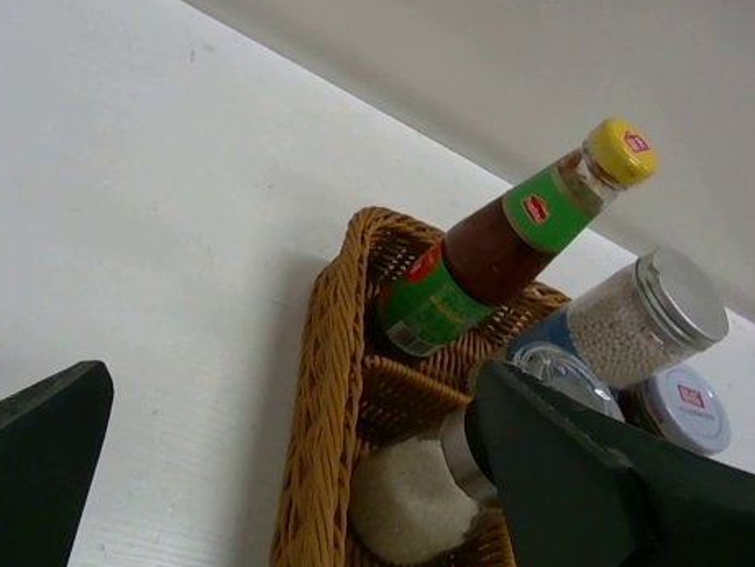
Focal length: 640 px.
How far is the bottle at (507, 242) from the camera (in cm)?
34.7
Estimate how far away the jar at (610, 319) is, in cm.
34.5
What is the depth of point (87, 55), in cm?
43.6
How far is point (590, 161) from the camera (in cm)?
29.3
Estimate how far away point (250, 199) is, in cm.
44.0
